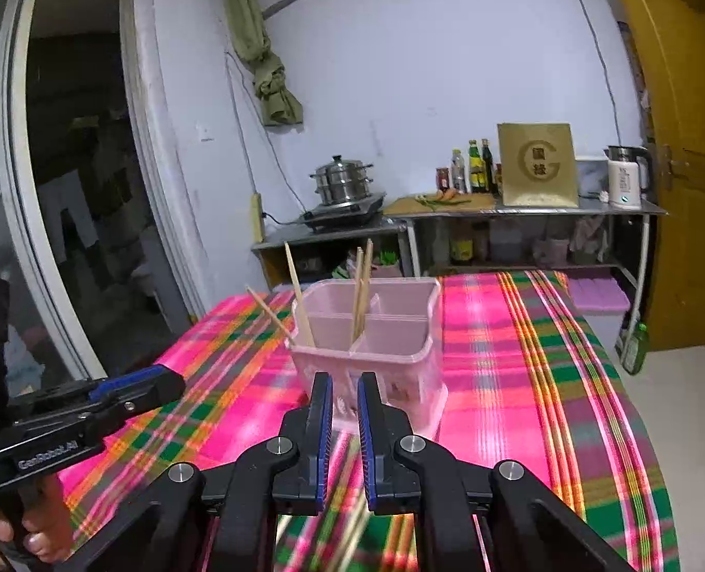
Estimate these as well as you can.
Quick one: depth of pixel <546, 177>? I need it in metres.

0.93 m

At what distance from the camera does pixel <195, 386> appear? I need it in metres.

0.46 m

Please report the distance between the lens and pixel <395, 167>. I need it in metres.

1.55 m

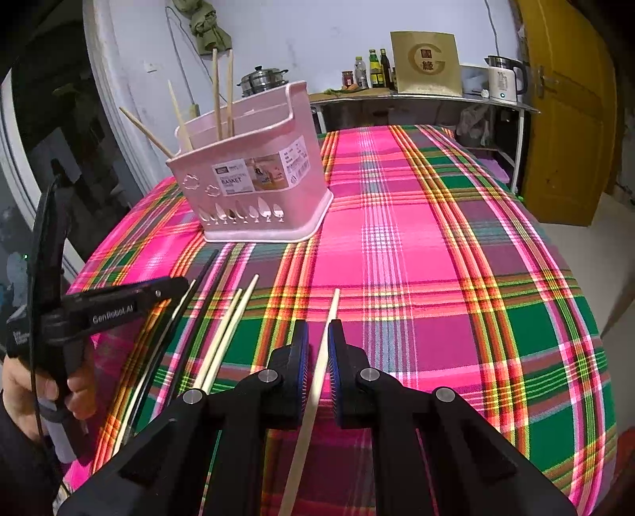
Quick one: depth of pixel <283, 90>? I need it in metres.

0.21 m

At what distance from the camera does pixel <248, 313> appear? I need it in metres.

0.18 m

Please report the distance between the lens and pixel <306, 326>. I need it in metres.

0.12 m

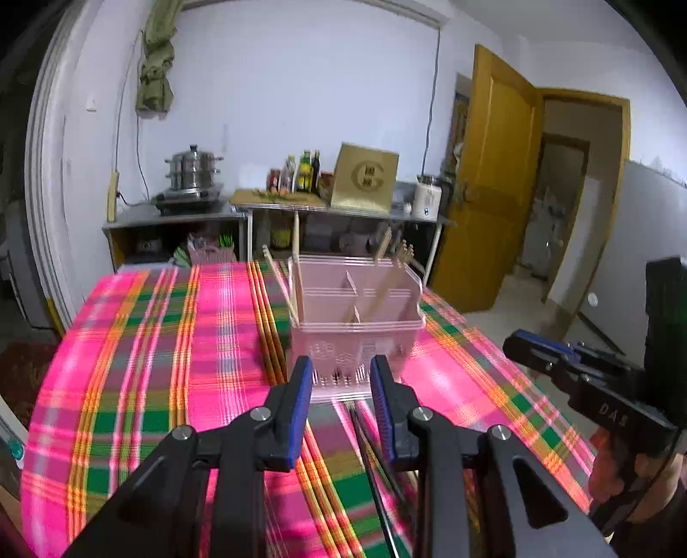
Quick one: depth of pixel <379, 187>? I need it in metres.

1.17 m

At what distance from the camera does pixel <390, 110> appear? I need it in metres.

1.35 m

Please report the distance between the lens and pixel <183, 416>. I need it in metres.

0.24 m

